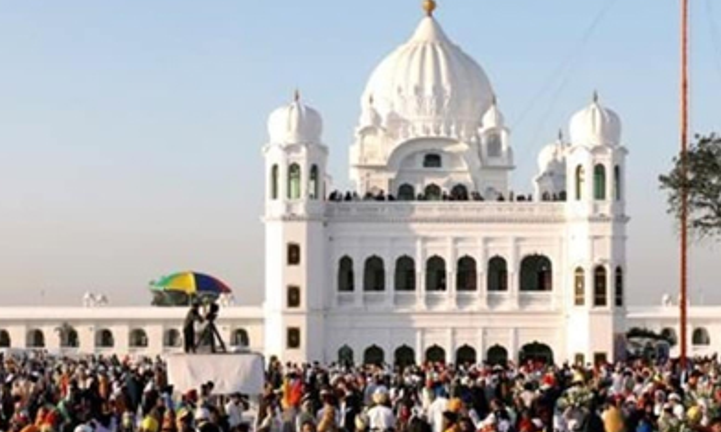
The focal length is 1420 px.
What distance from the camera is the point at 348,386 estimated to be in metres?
25.4

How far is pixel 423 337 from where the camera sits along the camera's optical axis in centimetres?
5036

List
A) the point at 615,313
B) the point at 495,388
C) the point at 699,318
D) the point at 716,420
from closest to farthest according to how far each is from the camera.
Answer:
the point at 716,420 → the point at 495,388 → the point at 615,313 → the point at 699,318

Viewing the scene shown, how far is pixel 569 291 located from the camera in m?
50.1

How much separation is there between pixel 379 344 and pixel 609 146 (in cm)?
1101

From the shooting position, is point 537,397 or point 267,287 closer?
point 537,397

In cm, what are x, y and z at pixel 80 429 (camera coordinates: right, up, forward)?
(-249, -190, 1273)

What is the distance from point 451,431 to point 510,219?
38963mm

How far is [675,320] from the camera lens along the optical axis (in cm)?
5901

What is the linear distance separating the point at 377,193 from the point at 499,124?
7825 mm

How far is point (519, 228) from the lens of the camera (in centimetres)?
5108

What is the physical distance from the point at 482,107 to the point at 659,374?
30527mm

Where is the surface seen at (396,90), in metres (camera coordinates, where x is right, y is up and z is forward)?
(1.49, 5.19, 59.16)

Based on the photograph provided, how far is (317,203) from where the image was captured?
168 feet

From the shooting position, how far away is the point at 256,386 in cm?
2507

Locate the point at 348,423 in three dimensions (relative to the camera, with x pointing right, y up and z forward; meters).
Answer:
(-0.16, -2.77, 18.93)

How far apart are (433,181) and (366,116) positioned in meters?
4.51

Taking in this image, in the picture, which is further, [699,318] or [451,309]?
[699,318]

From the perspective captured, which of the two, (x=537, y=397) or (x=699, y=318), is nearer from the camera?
(x=537, y=397)

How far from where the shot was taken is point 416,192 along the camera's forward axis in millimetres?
56787

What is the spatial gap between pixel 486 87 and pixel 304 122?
36.6 ft

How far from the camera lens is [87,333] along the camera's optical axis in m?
62.5

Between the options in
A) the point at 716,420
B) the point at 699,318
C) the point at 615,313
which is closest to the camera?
the point at 716,420
